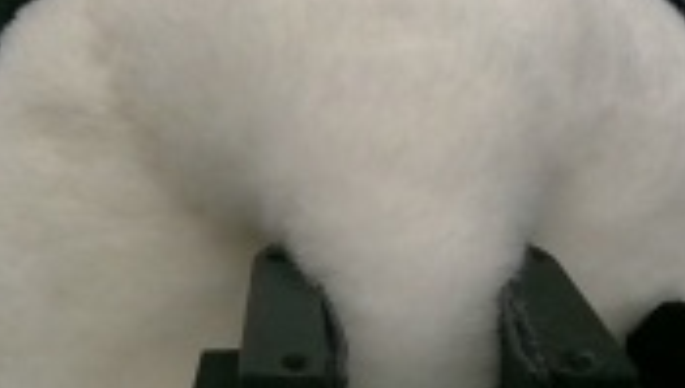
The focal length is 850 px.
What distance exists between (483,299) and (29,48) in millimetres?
62

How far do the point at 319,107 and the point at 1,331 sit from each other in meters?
0.05

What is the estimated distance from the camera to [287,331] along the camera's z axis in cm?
8.1

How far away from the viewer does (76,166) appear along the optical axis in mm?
101

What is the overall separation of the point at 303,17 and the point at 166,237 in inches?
1.41

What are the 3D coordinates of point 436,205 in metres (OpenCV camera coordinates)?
(0.010, 0.001, 0.093)

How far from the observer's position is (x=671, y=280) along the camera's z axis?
114 mm

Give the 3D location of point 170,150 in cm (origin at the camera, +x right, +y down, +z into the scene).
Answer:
(-2.0, -0.5, 9.9)

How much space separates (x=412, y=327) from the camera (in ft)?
0.29

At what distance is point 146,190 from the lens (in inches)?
3.95

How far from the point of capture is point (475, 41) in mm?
117

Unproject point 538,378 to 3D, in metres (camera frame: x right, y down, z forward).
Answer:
(0.018, 0.017, 0.077)

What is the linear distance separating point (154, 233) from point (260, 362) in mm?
32

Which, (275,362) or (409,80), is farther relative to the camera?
(409,80)

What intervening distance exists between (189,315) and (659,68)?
80mm

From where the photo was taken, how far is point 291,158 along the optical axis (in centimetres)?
9.5

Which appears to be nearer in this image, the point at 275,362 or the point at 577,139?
the point at 275,362

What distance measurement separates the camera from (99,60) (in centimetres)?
10.1

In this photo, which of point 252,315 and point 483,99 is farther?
point 483,99

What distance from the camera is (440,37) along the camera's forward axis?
0.382ft
